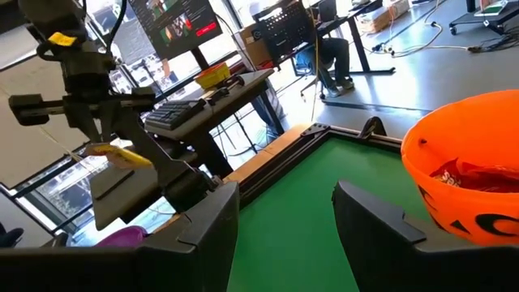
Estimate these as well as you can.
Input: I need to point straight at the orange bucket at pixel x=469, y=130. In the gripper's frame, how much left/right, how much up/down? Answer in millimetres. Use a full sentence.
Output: The sideways and vertical offset from the gripper's axis to the orange bucket at pixel x=469, y=130 is 254 mm to the right and 43 mm down.
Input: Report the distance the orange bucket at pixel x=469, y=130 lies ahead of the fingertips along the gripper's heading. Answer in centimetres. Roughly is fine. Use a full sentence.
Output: Ignoring sideways offset, the orange bucket at pixel x=469, y=130 is ahead of the fingertips along the gripper's axis by 23 cm.
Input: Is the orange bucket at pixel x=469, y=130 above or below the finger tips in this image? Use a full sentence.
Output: In the image, the orange bucket at pixel x=469, y=130 is above the finger tips.
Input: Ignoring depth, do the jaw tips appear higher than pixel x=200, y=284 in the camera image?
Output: Yes.
